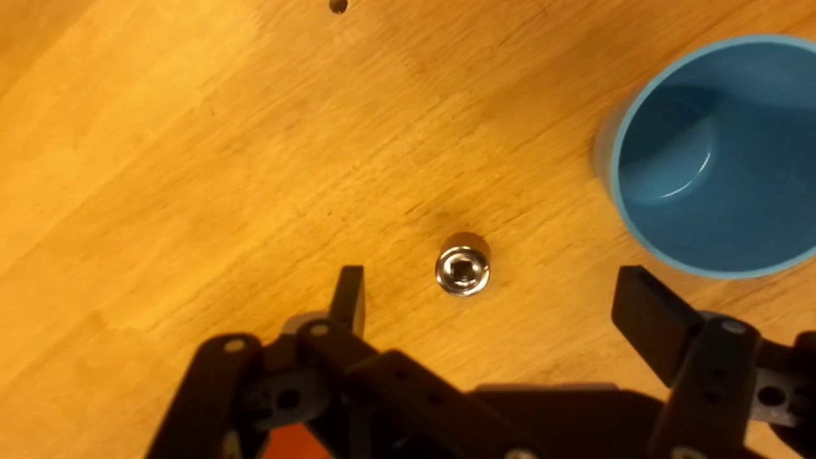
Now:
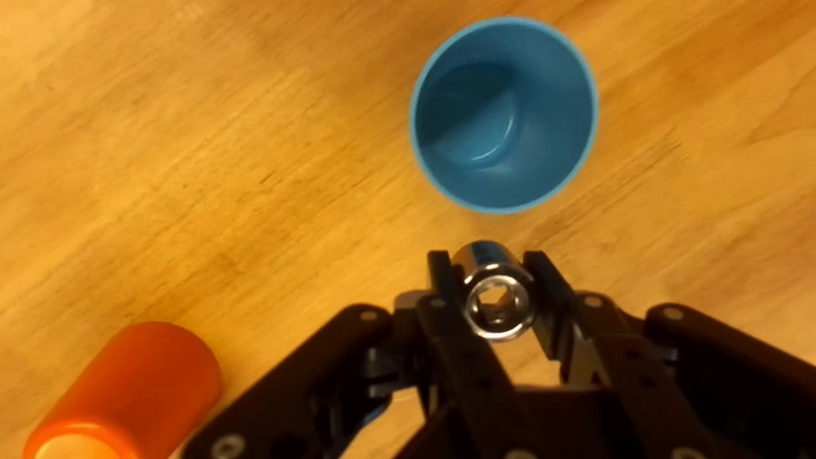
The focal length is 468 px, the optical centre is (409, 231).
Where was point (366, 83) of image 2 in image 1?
[530, 108]
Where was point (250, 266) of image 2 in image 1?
[387, 300]
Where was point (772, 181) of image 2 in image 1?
out of view
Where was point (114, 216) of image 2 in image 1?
[260, 240]
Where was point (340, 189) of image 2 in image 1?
[490, 225]
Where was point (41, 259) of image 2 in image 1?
[193, 277]
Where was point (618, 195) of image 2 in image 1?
out of view
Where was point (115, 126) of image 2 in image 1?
[268, 152]
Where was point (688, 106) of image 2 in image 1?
out of view
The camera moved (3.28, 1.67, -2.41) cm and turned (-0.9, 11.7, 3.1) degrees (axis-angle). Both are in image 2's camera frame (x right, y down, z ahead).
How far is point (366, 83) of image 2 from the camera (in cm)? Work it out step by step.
Match in image 1: (530, 108)
Lens distortion: small
Corrected for the turn = (530, 108) rotated by (0.9, -11.7, -3.1) degrees = (425, 100)
Disparity in x = 425 - 366 = 59 px
Pixels from centre = 425 - 409 = 16 px
Depth = (focal length × move right - pixels from centre × move ahead) / disparity = (468 × 3.28 - 16 × (-2.41)) / 59 = (1535.04 - (-38.56)) / 59 = 1573.6 / 59 = 26.7 cm
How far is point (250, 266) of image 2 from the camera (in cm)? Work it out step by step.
Match in image 1: (387, 300)
Lens distortion: small
Corrected for the turn = (387, 300) rotated by (0.9, -11.7, -3.1) degrees = (293, 298)
Disparity in x = 293 - 250 = 43 px
Pixels from centre = 293 - 409 = -116 px
Depth = (focal length × move right - pixels from centre × move ahead) / disparity = (468 × 3.28 - (-116) × (-2.41)) / 43 = (1535.04 - 279.56) / 43 = 1255.48 / 43 = 29.2 cm
